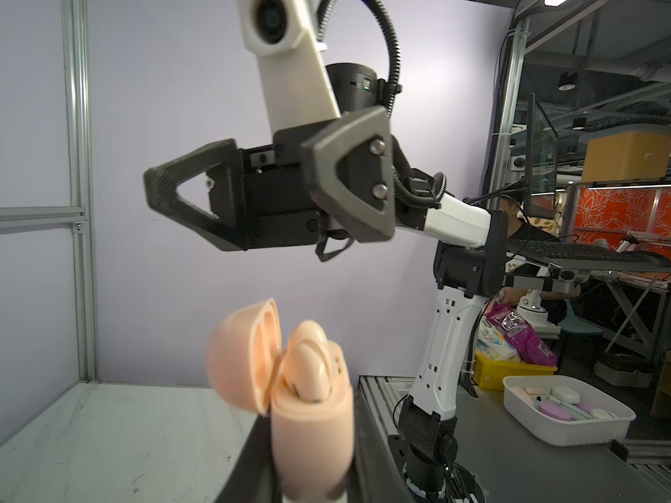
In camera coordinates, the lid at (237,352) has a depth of 74 mm.
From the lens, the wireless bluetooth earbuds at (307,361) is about 73 mm away.
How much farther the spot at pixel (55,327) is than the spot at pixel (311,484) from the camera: 538 mm.
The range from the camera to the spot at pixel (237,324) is 79 mm.
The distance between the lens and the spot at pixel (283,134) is 178 mm.
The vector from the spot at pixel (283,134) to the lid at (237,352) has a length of 141 mm.
